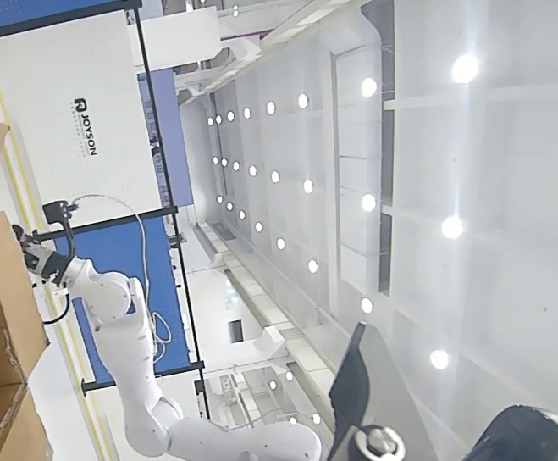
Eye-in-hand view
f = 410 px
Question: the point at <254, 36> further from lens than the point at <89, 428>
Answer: Yes.

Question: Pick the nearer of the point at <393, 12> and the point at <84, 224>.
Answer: It's the point at <84, 224>.

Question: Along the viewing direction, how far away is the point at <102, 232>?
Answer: Estimated at 9.8 feet.

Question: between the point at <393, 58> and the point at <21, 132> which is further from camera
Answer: Farther: the point at <393, 58>

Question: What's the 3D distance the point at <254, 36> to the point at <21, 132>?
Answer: My estimate is 21.3 feet.

